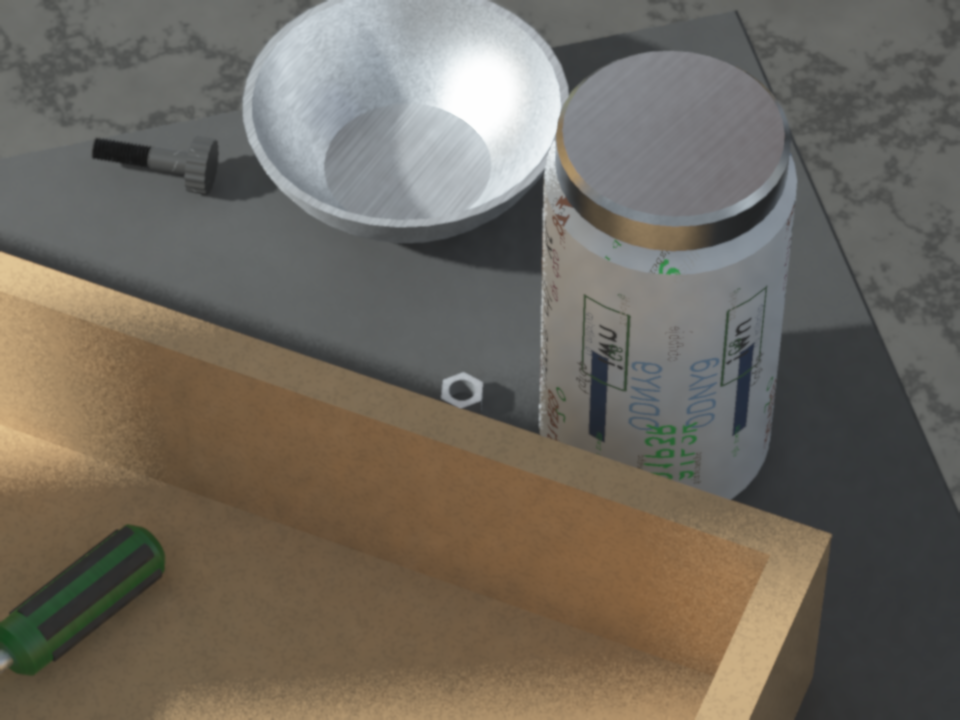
how far away is the bowl at (404, 114) from the camera in this shot
=> 121.5 centimetres
How far is the screwdriver at (80, 599) from me, looking through this camera?
=> 106.8 centimetres
Give the depth of the jar at (666, 268) relative to the camera.
=> 101.1 centimetres
Between pixel (552, 34) and pixel (269, 71), which is at greater depth?
=> Pixel (552, 34)
